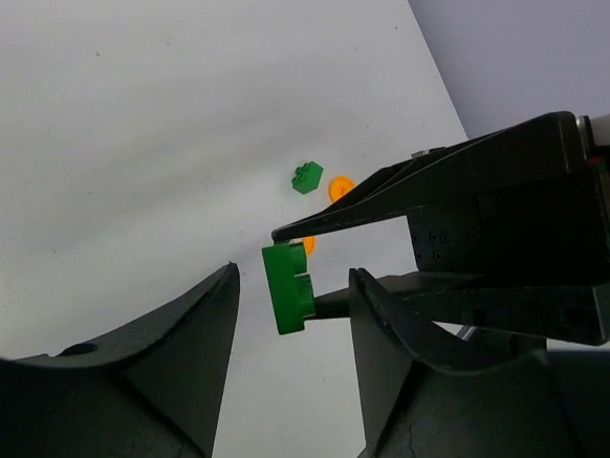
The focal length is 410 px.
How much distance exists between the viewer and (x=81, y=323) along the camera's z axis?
14.39 inches

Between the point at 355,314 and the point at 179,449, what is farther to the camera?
the point at 355,314

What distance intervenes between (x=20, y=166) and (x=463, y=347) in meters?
0.41

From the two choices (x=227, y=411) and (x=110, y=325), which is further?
(x=227, y=411)

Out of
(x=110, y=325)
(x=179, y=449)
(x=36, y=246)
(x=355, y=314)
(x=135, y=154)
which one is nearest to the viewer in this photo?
(x=179, y=449)

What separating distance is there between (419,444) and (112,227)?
38.9cm

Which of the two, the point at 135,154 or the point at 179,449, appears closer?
the point at 179,449

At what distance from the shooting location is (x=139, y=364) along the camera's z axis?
0.216 feet

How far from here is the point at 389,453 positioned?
77mm

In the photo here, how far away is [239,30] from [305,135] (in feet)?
0.52

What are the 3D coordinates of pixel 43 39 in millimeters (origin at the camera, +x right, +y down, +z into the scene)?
(-249, -181, 387)

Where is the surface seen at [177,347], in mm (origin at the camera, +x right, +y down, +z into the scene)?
(-26, 24, 83)

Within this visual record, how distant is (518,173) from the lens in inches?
5.45

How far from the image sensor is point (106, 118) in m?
0.41

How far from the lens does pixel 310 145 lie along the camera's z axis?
56.2 centimetres

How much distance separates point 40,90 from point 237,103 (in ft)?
0.68

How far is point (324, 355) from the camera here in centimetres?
51.3

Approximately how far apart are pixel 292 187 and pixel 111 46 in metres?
0.25

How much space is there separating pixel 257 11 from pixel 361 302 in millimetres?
541

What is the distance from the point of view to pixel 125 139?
1.366 feet

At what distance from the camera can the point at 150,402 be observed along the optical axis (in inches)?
2.75

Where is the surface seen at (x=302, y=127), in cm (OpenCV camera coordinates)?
(-0.3, -13.9, 55.9)

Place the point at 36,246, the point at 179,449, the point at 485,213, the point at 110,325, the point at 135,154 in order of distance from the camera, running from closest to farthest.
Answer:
the point at 179,449
the point at 485,213
the point at 36,246
the point at 110,325
the point at 135,154
